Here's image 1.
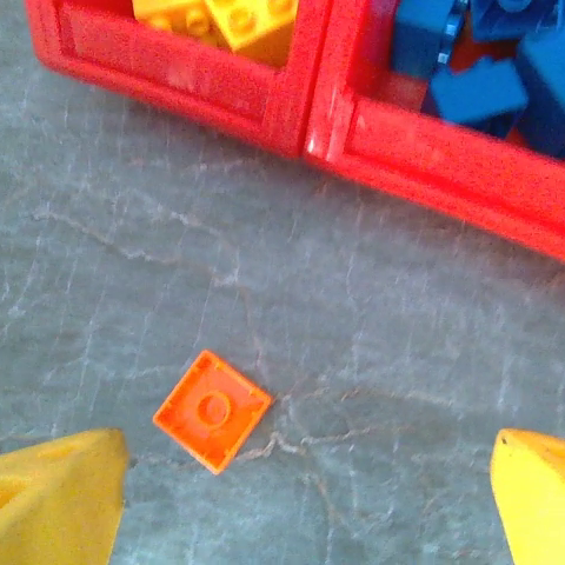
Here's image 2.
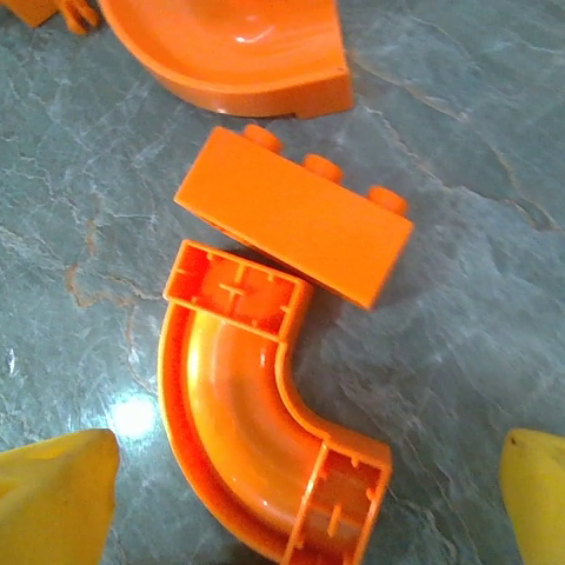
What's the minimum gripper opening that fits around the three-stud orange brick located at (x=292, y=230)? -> ~2.4 centimetres
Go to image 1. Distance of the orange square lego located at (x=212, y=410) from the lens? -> ~17.2 centimetres
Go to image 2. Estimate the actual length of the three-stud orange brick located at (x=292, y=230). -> ~4.8 centimetres
